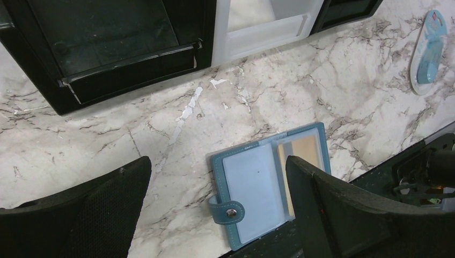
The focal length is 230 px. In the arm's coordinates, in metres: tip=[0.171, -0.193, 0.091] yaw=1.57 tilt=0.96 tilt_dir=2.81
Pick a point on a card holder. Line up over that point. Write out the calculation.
Card holder: pixel (250, 205)
Spot straight below the gripper: (184, 152)
Offset right in the image ≈ 0.069 m
Offset up in the image ≈ -0.059 m
Image right, in the arm's axes = (cos(yaw), sin(yaw)) = (cos(1.57), sin(1.57)) = (0.001, 1.000)
Image up, in the arm's axes = (-sin(yaw), cos(yaw)) = (-1.000, 0.001)
Move = offset right × image right + offset up × image up = 0.069 × (0.001, 1.000) + (-0.059) × (-1.000, 0.001) = (0.059, 0.069) m
Goal = tip + move = (0.171, -0.193) + (0.059, 0.069) = (0.230, -0.124) m
Length of the move = √(0.059² + 0.069²) = 0.091 m
Lined up already (within 0.02 m)? 0.091 ≥ 0.02, so no
